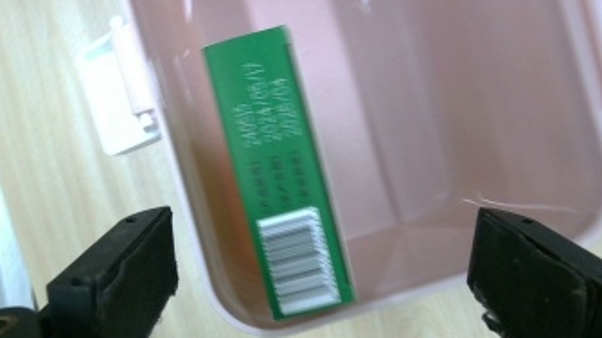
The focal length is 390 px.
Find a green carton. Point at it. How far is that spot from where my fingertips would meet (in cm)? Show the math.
Where the fingertips would meet: pixel (319, 227), depth ≈ 11.2 cm
Green carton: pixel (281, 160), depth ≈ 12.5 cm
Ahead = object depth - fingertip depth = 12.5 - 11.2 = 1.3 cm
Right of the fingertips ≈ -1.1 cm
Down from the fingertips ≈ -2.0 cm
Distance = sqrt(ahead^2 + right^2 + down^2) = sqrt(1.3^2 + (-1.1)^2 + (-2.0)^2) = 2.6 cm
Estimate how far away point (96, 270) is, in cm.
6.6
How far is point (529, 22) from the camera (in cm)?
16.8
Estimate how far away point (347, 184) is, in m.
0.27
